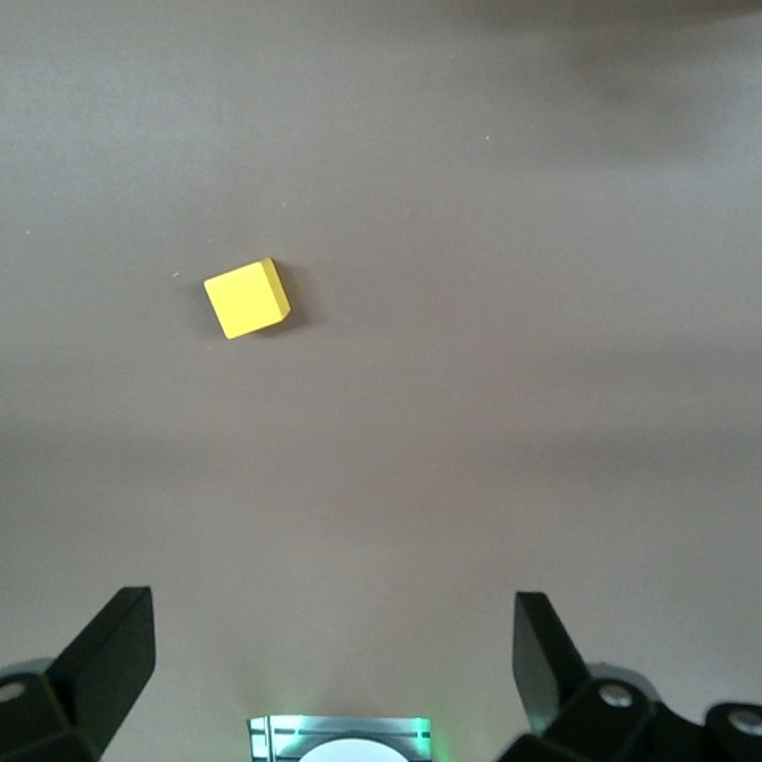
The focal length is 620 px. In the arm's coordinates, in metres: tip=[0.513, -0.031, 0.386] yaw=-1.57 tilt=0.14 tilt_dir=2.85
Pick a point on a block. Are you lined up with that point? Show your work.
Block: at (248, 297)
Going straight down, the gripper lands at: (381, 340)
Gap right in the picture ≈ -0.102 m
Gap up in the picture ≈ 0.045 m
Picture right, in the arm's axes = (cos(yaw), sin(yaw)) = (cos(-1.57), sin(-1.57)) = (0.001, -1.000)
Picture up, in the arm's axes = (-sin(yaw), cos(yaw)) = (1.000, 0.001)
Move = gap right × picture right + gap up × picture up = -0.102 × (0.001, -1.000) + 0.045 × (1.000, 0.001) = (0.045, 0.102) m
New position = tip + move = (0.513, -0.031) + (0.045, 0.102) = (0.558, 0.071) m
Distance to move = √(0.045² + 0.102²) = 0.111 m
Lined up (within 0.02 m)? 0.111 ≥ 0.02, so no
